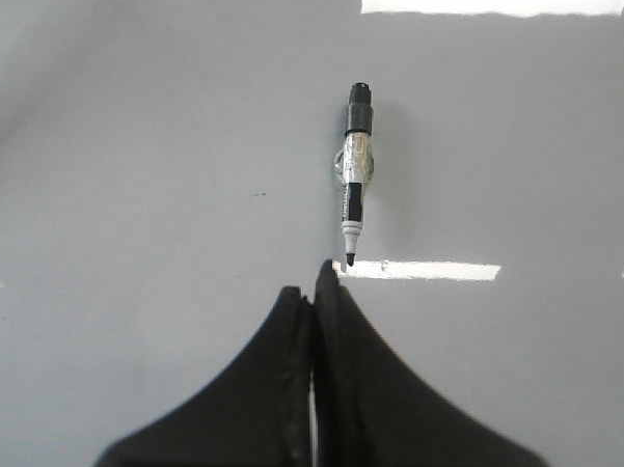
From the look of it, the point at (8, 329) is 35.8 cm from the camera.
The estimated depth of the point at (184, 363) from the camera is 35.9 cm.
Seen from the camera, the point at (371, 199) lies at a depth of 38.2 cm.
For the point at (182, 349) versus the point at (335, 401), closer to the camera is the point at (335, 401).
distance from the point at (618, 392) to the point at (8, 329) is roughly 42.6 cm
The distance separating the point at (371, 199) and the point at (487, 366) is roughly 14.4 cm.
The distance from the camera to the point at (487, 366) is 36.5 cm.
